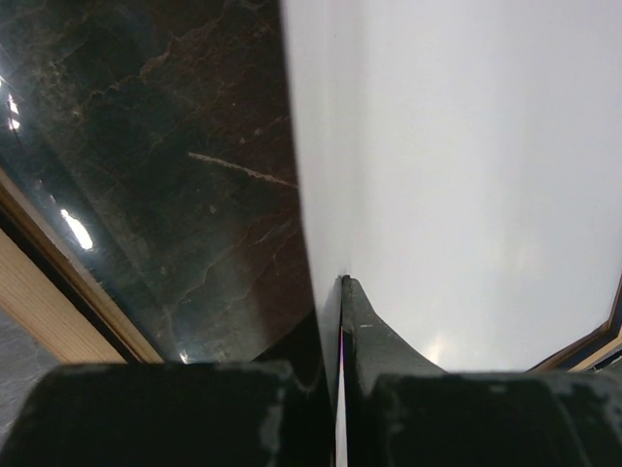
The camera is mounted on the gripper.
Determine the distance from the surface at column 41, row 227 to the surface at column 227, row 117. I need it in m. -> around 0.073 metres
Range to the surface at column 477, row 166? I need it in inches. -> around 8.1 inches
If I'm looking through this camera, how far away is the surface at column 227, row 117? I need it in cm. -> around 16.5 centimetres
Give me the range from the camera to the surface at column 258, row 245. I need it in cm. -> around 19.6 centimetres
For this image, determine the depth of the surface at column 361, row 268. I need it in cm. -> around 21.5 centimetres
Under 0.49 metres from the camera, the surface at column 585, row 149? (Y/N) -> Y
